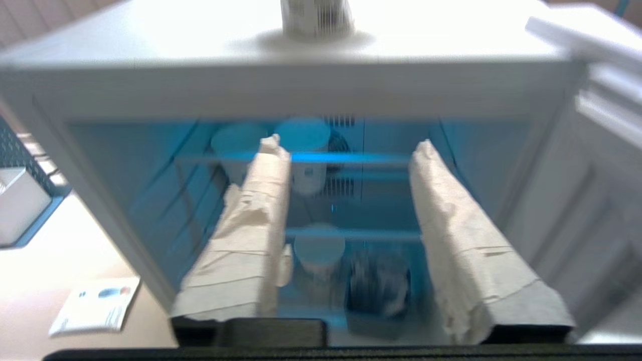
**Estimate how far from the lens the spot at pixel (76, 322) is. Answer in metres.**
0.559 metres

**Find the distance between the spot at pixel (443, 89) and the camera. Answer in metres.**
0.178 metres

**Depth of the spot at pixel (481, 189) from the viewer, in metres?**
0.265 metres

**Guess how far the spot at pixel (593, 73) is from the lens. Answer in metres.**
0.154 metres

**I'd like to know the distance between the spot at pixel (443, 89) and the spot at pixel (427, 91). Answer in metres.**
0.008 metres

**Checking: how far is the spot at pixel (427, 91) from my camera right now, in metres?**
0.180 metres

**Estimate the distance that separates the spot at pixel (593, 73) and the spot at pixel (75, 215). Answer in metres.**
0.960 metres

**What's the distance to the spot at pixel (37, 312) from the camera position, in metres?**
0.586 metres

